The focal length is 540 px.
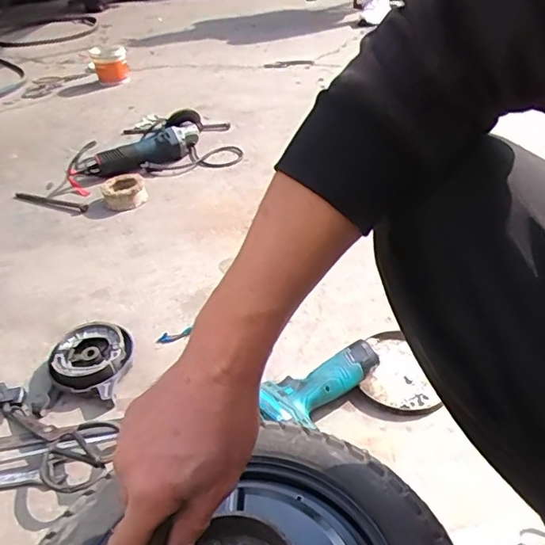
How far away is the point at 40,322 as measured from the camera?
0.88m

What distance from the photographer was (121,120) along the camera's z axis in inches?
60.08

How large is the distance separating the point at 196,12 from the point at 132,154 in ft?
4.65

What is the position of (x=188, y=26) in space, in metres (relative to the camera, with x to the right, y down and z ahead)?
(-0.358, -1.045, 2.275)

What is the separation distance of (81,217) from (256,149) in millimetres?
483

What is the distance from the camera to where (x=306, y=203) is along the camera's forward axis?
1.033 ft

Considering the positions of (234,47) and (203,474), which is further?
(234,47)

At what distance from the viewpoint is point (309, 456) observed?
50.6 centimetres

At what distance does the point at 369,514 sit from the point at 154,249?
0.70 metres

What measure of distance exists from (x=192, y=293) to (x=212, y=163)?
506 mm

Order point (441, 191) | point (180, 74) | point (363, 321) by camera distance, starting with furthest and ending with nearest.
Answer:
point (180, 74)
point (363, 321)
point (441, 191)

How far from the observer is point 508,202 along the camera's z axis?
32.9 centimetres

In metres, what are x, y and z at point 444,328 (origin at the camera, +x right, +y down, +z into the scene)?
(0.111, 0.036, 0.345)

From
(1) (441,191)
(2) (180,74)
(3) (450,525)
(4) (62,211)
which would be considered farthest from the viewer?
(2) (180,74)

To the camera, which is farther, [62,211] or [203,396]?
[62,211]

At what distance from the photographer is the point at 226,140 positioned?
4.612 ft

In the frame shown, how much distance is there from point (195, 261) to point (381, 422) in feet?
1.55

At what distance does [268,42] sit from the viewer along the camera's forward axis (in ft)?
6.90

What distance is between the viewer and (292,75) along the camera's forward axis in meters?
1.86

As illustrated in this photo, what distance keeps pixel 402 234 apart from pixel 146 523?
23.0cm

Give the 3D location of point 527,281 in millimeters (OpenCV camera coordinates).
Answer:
(154, 5, 322)

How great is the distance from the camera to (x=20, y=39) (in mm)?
1934
